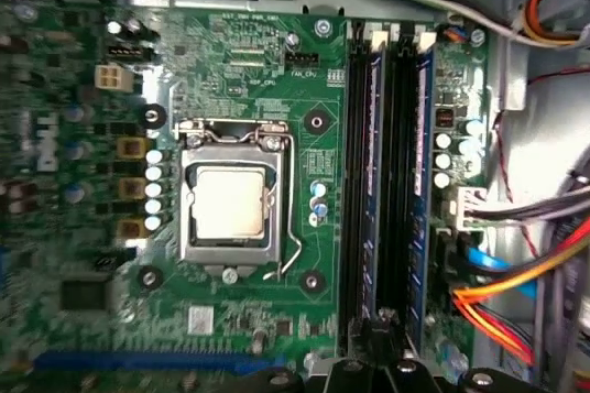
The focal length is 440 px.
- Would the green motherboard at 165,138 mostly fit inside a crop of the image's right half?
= no
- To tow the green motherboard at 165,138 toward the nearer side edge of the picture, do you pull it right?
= no
